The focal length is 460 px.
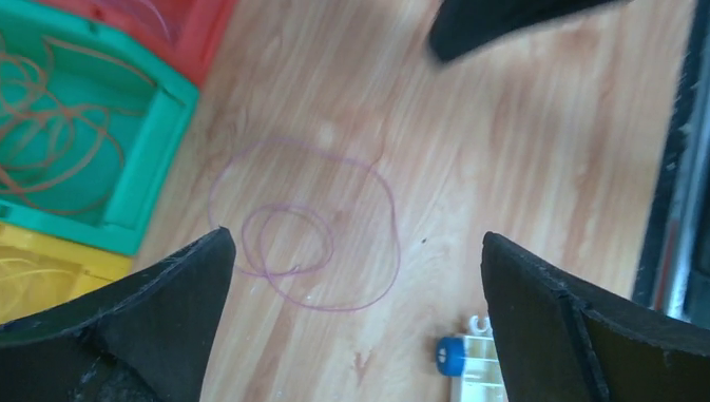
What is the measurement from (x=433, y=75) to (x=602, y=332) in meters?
0.338

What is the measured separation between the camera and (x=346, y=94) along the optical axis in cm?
36.9

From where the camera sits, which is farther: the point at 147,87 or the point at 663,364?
the point at 147,87

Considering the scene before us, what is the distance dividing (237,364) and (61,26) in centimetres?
23.8

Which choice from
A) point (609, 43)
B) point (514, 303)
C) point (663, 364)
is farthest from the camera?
point (609, 43)

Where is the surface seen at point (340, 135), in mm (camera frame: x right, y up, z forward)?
(-12, 52, 362)

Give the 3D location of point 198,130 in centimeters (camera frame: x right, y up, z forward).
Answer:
(-11.7, 5.3, 34.1)

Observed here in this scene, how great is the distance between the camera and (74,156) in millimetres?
317

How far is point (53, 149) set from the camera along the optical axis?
0.315 m

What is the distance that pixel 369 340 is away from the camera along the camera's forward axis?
13.42 inches

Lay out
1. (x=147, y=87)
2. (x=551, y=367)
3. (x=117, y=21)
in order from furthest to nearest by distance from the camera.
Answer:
(x=147, y=87) > (x=117, y=21) > (x=551, y=367)

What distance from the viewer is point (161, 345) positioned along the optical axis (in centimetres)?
9.7

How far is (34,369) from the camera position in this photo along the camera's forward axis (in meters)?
0.058

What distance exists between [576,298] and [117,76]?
307 mm

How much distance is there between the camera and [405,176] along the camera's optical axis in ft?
1.206

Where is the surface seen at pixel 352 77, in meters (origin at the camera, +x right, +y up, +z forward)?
(-0.002, 0.102, 0.373)

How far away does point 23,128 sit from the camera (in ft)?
1.029

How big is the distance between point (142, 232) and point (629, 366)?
28.7cm

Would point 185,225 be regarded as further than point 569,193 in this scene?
No

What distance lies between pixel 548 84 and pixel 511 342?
0.351 meters

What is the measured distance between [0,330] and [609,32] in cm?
50.9

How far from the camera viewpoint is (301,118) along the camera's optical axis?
35.8 centimetres

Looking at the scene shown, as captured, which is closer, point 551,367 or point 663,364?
point 663,364
